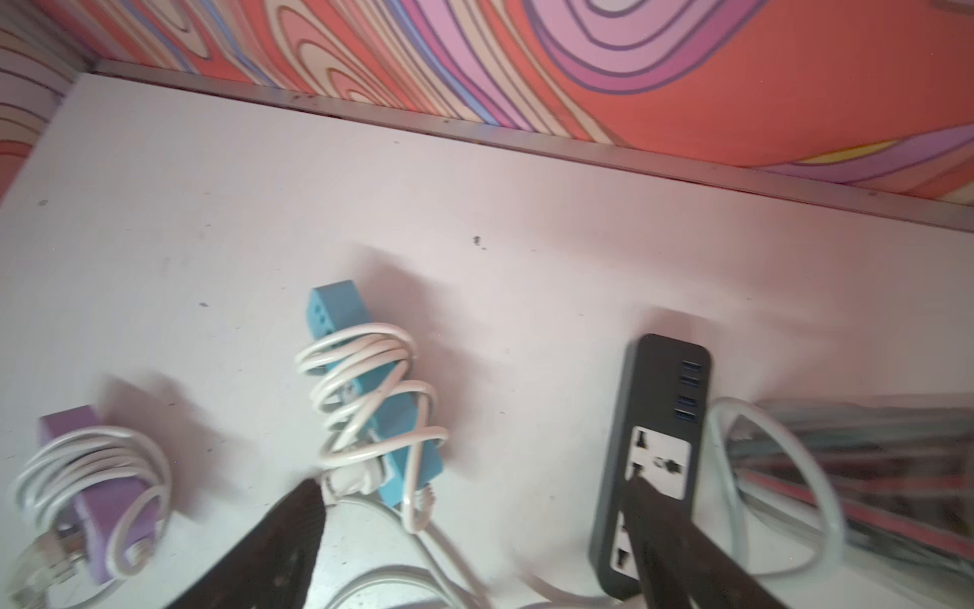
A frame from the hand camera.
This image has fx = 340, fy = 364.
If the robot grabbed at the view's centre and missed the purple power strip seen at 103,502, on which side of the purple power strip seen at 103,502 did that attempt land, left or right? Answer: right
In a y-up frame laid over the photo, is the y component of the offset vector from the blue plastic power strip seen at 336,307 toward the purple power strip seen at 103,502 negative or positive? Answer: negative
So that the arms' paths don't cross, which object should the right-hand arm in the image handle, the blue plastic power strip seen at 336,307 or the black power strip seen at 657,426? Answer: the black power strip
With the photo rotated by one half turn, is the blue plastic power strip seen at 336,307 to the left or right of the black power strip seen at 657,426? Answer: right
